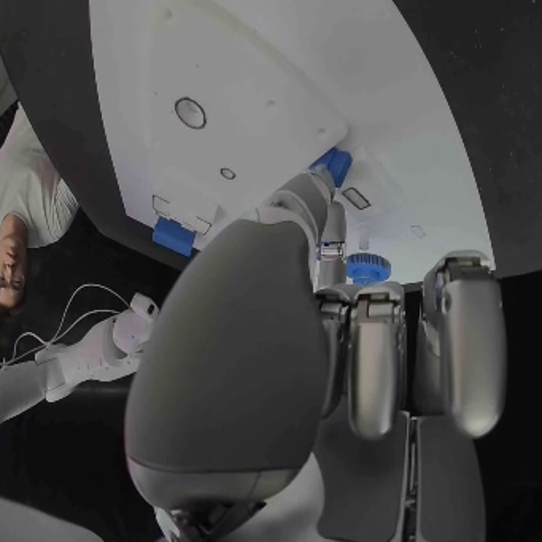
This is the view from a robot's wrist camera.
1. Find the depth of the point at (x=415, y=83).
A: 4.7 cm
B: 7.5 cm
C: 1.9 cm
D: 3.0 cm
B: 7.5 cm
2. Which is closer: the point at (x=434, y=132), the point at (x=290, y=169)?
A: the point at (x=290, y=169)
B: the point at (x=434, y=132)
B: the point at (x=434, y=132)
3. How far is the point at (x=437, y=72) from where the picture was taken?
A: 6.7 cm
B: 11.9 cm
A: 6.7 cm
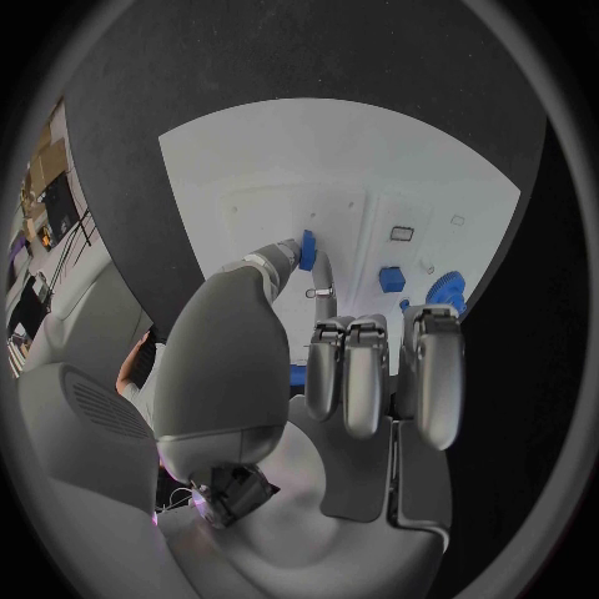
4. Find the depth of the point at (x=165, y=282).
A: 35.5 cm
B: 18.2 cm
B: 18.2 cm
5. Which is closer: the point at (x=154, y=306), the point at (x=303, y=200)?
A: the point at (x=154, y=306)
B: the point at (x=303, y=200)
B: the point at (x=303, y=200)
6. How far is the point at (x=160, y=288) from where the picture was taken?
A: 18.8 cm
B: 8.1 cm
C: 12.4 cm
A: 18.8 cm
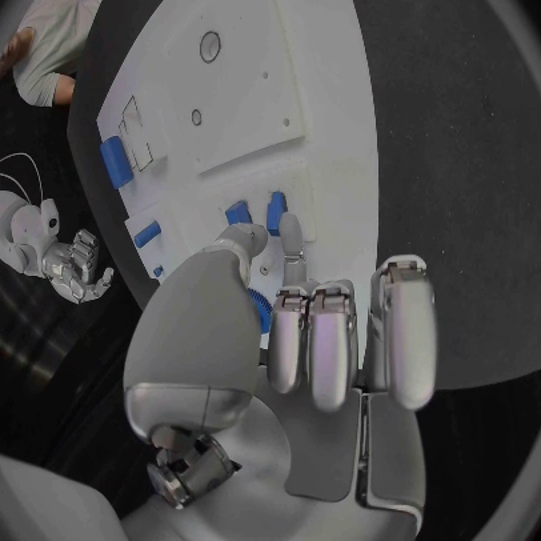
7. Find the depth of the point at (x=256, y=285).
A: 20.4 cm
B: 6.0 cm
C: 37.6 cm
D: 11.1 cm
A: 20.4 cm
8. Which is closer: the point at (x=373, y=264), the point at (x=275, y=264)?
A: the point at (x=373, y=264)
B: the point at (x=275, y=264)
A: the point at (x=373, y=264)
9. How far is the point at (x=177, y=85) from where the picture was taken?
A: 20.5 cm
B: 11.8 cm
B: 11.8 cm
